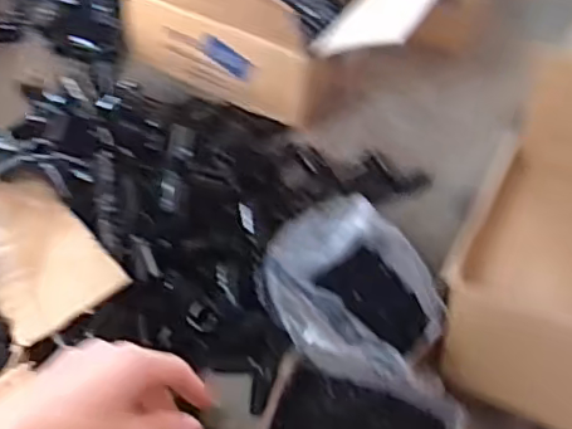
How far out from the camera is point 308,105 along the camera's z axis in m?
1.090

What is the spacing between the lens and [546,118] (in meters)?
0.967

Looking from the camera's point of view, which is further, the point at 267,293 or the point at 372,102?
the point at 372,102

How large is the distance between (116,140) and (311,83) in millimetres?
305

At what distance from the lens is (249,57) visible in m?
1.054

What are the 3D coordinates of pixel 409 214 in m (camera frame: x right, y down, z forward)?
(0.182, 0.000, 1.041)

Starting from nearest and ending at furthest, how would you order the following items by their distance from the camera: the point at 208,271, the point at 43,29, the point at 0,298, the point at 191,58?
the point at 0,298, the point at 208,271, the point at 191,58, the point at 43,29

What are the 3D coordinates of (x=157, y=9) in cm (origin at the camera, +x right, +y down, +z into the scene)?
(-19.1, -30.5, 106.3)

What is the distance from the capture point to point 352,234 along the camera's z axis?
0.881 meters

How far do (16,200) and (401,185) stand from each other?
53.8 centimetres

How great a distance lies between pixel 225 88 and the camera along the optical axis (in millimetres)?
1085

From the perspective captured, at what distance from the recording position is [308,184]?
41.86 inches

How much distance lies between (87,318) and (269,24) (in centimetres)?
48.8

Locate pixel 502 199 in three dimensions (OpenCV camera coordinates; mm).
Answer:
(308, -21, 1003)

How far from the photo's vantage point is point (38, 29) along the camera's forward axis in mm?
1211

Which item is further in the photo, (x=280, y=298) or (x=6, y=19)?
(x=6, y=19)

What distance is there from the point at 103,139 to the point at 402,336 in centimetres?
48.1

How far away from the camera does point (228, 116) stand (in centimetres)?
110.4

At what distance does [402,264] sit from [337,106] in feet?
1.352

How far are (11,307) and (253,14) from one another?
0.524 meters

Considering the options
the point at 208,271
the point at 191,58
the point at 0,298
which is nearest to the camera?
the point at 0,298

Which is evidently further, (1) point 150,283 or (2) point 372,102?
(2) point 372,102

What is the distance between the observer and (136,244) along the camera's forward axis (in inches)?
34.10
